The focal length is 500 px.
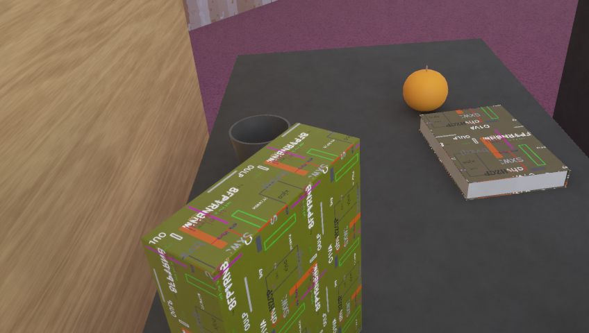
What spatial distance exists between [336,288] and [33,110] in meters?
0.37

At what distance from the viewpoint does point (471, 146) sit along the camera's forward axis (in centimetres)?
71.2

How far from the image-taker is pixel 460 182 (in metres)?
0.67

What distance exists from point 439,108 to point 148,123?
20.14 inches

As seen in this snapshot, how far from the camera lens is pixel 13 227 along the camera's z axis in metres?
0.49

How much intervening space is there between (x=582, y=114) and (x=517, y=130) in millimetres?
1076

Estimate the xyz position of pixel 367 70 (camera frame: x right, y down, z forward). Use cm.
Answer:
(15.4, -20.2, 104.9)

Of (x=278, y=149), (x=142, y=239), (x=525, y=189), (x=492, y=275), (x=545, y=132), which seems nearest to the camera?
(x=142, y=239)

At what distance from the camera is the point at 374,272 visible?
55.7cm

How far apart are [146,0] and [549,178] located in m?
0.72

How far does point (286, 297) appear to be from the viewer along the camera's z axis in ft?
1.13

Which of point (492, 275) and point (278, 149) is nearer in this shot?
point (278, 149)

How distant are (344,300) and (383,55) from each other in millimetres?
790

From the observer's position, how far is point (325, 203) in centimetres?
35.6

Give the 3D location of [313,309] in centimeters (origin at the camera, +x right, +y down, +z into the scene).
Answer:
(1.5, 11.1, 38.6)

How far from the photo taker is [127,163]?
77.3 centimetres

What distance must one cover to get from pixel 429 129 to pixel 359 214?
1.313ft

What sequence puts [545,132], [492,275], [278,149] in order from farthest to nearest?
[545,132] → [492,275] → [278,149]

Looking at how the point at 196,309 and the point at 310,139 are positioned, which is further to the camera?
the point at 310,139

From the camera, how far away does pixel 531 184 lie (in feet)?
2.14

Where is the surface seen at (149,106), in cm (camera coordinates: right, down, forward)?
(-25.7, -10.7, 88.6)

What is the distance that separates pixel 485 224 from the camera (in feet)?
2.00

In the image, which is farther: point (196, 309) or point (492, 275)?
point (492, 275)
